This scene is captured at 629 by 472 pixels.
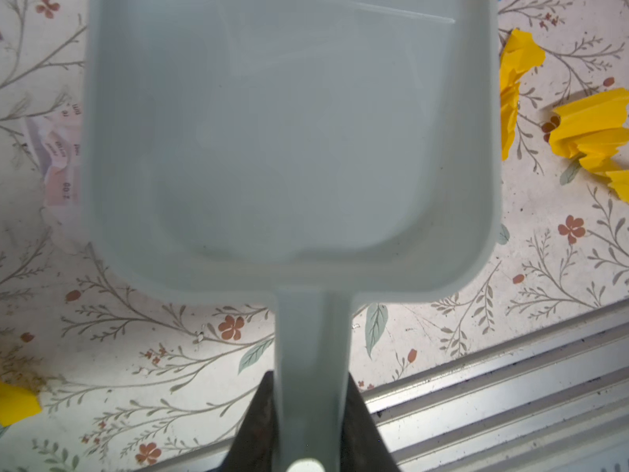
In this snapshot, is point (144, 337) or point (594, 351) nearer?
point (144, 337)

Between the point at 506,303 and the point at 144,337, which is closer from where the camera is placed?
the point at 144,337

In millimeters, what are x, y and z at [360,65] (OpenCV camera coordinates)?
(19, -69, 114)

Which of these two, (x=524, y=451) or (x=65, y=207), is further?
(x=524, y=451)

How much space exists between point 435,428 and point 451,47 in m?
0.214

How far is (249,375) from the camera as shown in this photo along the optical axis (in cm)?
17.2

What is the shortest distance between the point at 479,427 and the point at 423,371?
0.058 metres

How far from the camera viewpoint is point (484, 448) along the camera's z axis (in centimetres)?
19.3

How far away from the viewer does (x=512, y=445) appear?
0.193 metres

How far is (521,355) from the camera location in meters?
0.190

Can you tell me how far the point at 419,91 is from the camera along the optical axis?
0.371 ft

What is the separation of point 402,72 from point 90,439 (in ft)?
0.866

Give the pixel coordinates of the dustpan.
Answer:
(291,142)

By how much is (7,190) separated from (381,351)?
0.249 m

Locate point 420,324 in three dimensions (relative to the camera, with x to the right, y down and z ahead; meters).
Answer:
(0.071, 0.056, 0.182)

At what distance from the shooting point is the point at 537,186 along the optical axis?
0.185 m

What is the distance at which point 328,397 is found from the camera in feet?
0.242

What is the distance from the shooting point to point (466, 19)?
0.109 meters

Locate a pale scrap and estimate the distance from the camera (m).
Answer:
(58, 163), 0.143 m
